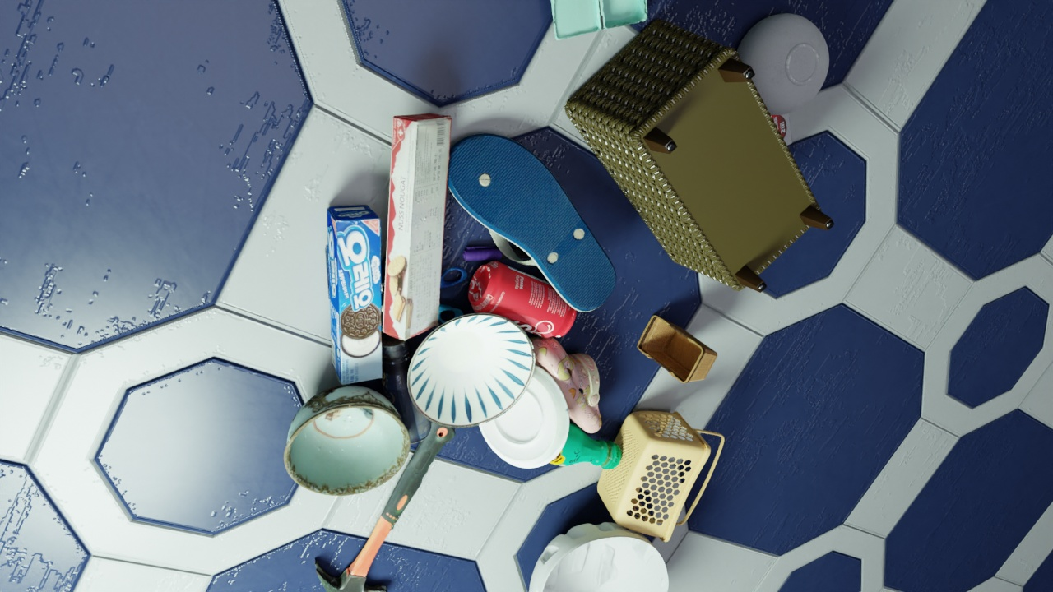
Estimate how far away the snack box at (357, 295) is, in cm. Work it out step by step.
Edges: (352, 205), (358, 382)
Physical size ≈ 22.4 cm
Apparent size = √((358 - 352)² + (382 - 205)²) = 177 px
Focal length ≈ 750 px
Distance = focal length × physical size / apparent size = 750 × 22.4 / 177 = 94.9 cm
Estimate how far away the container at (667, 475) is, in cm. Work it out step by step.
Edges: (677, 413), (627, 529)
Physical size ≈ 20.8 cm
Apparent size = √((677 - 627)² + (529 - 413)²) = 126 px
Distance = focal length × physical size / apparent size = 750 × 20.8 / 126 = 123.8 cm
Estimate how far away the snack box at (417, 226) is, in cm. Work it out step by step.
Edges: (423, 115), (409, 338)
Physical size ≈ 27.6 cm
Apparent size = √((423 - 409)² + (338 - 115)²) = 223 px
Distance = focal length × physical size / apparent size = 750 × 27.6 / 223 = 92.8 cm
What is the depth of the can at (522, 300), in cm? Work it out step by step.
Edges: (469, 281), (575, 321)
Physical size ≈ 15.5 cm
Apparent size = √((575 - 469)² + (321 - 281)²) = 113 px
Distance = focal length × physical size / apparent size = 750 × 15.5 / 113 = 102.9 cm
